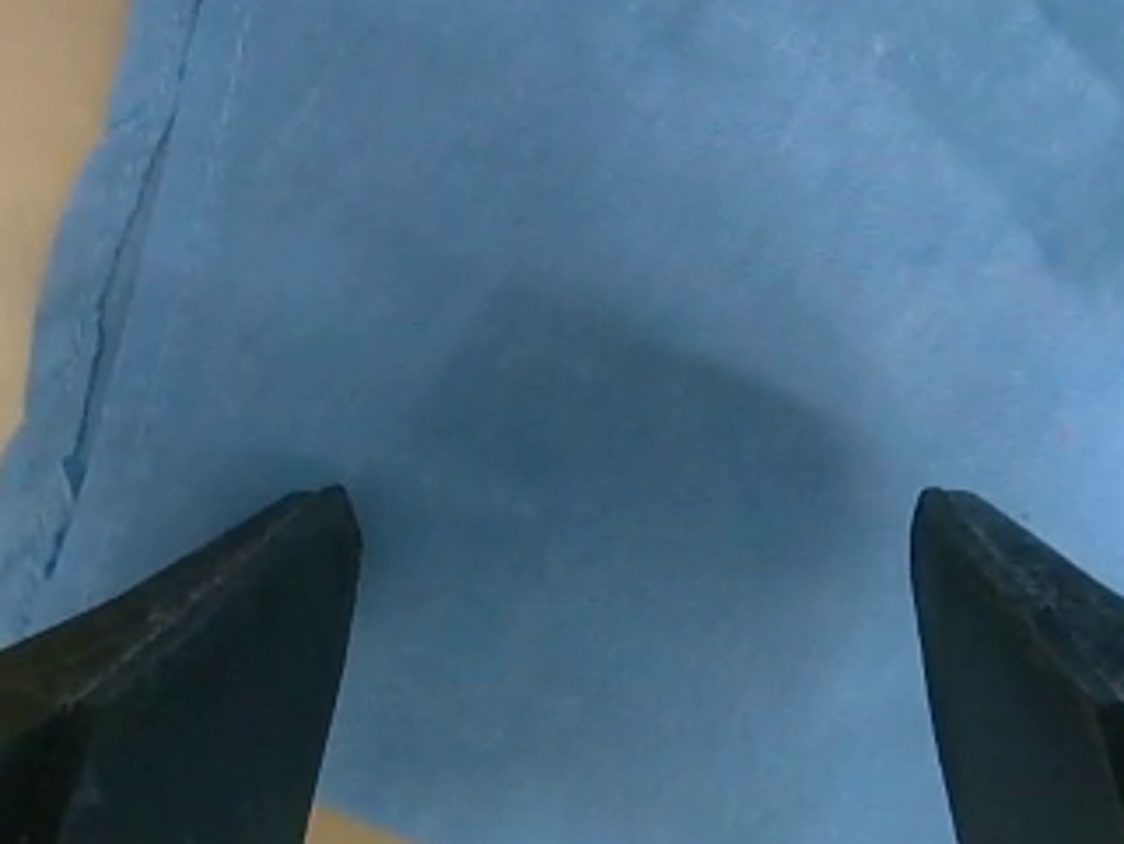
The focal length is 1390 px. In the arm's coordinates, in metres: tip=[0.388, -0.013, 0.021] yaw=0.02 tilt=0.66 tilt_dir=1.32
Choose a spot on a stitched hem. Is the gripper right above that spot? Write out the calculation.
Stitched hem: at (173, 33)
Where the gripper would land: (600, 496)
Offset right in the picture ≈ -0.041 m
Offset up in the picture ≈ 0.051 m
Picture right, in the arm's axes = (cos(yaw), sin(yaw)) = (cos(0.02), sin(0.02)) = (1.000, 0.020)
Picture up, in the arm's axes = (-sin(yaw), cos(yaw)) = (-0.020, 1.000)
Move = offset right × picture right + offset up × picture up = -0.041 × (1.000, 0.020) + 0.051 × (-0.020, 1.000) = (-0.042, 0.050) m
Target = tip + move = (0.388, -0.013) + (-0.042, 0.050) = (0.346, 0.037) m
Length of the move = √((-0.042)² + 0.050²) = 0.065 m
Lined up (within 0.02 m)? 0.065 ≥ 0.02, so no
